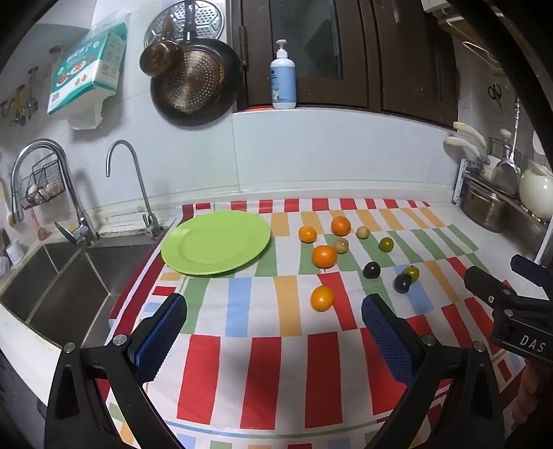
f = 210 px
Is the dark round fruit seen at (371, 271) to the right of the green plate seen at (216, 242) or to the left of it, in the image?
Right
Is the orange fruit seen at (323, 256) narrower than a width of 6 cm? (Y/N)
Y
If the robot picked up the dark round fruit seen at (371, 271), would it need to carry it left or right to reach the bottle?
Left
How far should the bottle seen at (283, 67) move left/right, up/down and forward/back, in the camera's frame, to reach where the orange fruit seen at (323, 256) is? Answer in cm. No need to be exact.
6 cm right, 42 cm down and 6 cm back
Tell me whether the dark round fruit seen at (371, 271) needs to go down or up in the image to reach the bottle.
Up
